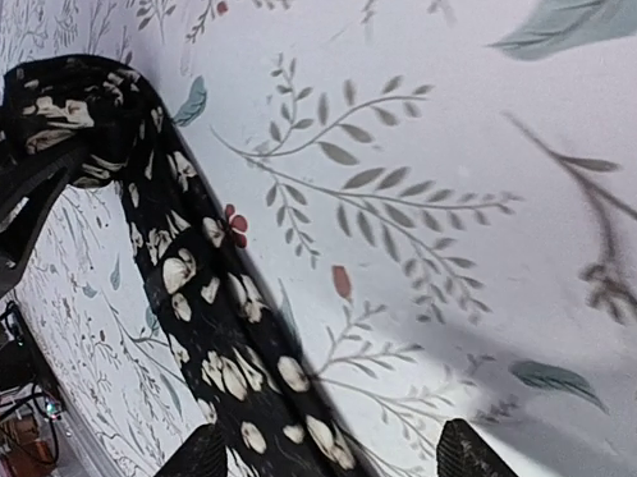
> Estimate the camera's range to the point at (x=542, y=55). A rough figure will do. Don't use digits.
Seven centimetres
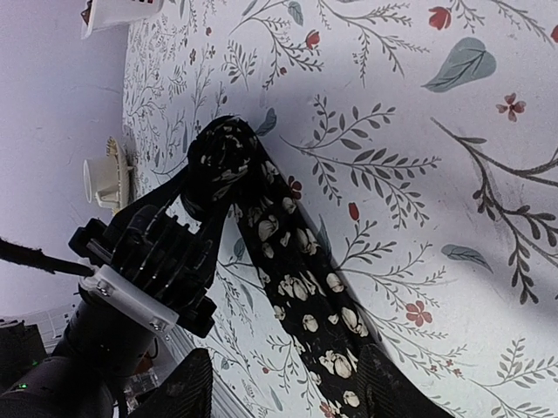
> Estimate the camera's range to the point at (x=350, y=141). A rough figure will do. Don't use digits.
Fifteen centimetres
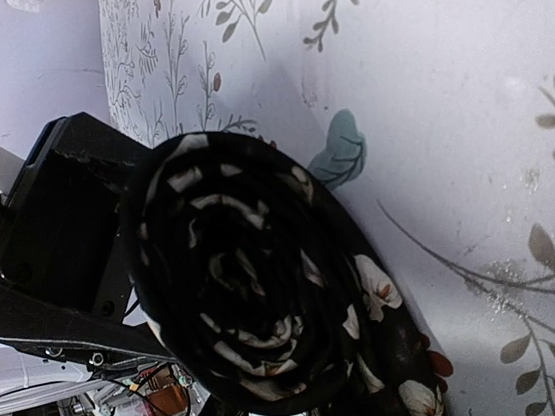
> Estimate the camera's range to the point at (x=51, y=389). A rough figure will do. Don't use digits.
Fifty-nine centimetres
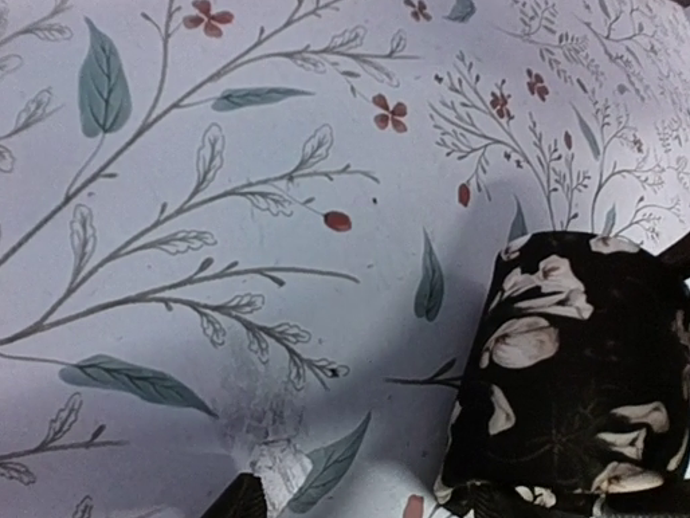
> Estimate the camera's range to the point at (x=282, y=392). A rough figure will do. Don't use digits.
Eleven centimetres
